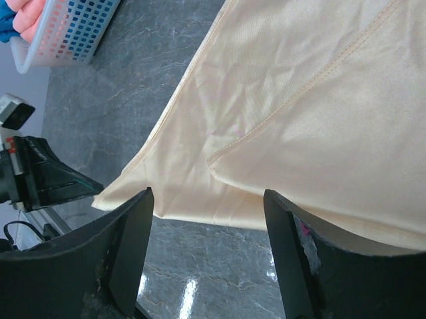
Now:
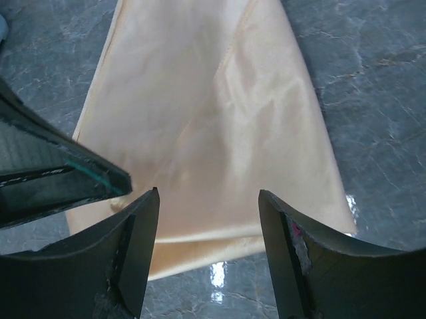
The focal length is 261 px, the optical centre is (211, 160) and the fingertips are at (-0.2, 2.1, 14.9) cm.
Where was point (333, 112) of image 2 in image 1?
out of view
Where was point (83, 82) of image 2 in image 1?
[186, 34]
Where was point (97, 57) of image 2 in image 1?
[204, 10]
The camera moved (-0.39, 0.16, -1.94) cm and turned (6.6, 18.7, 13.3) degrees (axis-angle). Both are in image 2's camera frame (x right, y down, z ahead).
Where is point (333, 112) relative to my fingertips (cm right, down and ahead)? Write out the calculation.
Match in image 1: out of view, so can't triangulate
Estimated depth ~ 22.0 cm
Right of the camera = (x - centre x) * depth / focal length = (333 - 211) * 22.0 / 261 = 10.3 cm
Down from the camera = (y - centre y) * depth / focal length = (112 - 160) * 22.0 / 261 = -4.0 cm
From the fingertips = (right, down, depth) - fingertips = (10.3, -4.0, 22.0) - (-0.2, 2.1, 14.9) = (10.5, -6.1, 7.1) cm
Between the fingers? no
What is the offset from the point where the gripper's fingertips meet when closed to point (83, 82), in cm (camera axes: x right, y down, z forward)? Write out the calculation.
Match in image 1: (186, 34)
Lens distortion: small, but the shift is too small to rely on once the turn is undone
Estimated depth ~ 32.4 cm
Right of the camera ~ -16.1 cm
Down from the camera ~ -9.8 cm
From the fingertips = (right, down, depth) - fingertips = (-16.1, -9.8, 32.4) - (-0.2, 2.1, 14.9) = (-15.9, -11.9, 17.5) cm
Between the fingers? no
